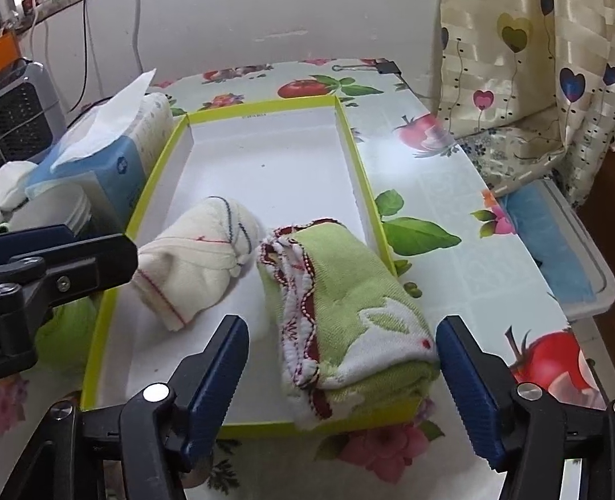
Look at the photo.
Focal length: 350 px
Prompt: Length of the straight line joining the spot at (x=317, y=226) and the spot at (x=243, y=312)? [m]
Response: Roughly 0.066 m in a straight line.

Prompt: Estimate the distance from the camera to the spot at (x=163, y=124). [m]
Response: The spot at (x=163, y=124) sits about 0.292 m away.

Prompt: Tell me the distance from the viewpoint to the spot at (x=268, y=143). [m]
Response: Roughly 0.311 m from the viewpoint.

Prompt: what's the real distance the spot at (x=268, y=143) to the spot at (x=228, y=267)
[m]
Response: Around 0.171 m, point to point.

Prompt: Distance, the spot at (x=113, y=48) to the spot at (x=163, y=124)? [m]
Response: The distance is about 0.509 m.

Prompt: Looking at this photo, what's the depth of the spot at (x=228, y=267)? [m]
Response: Its depth is about 0.178 m.

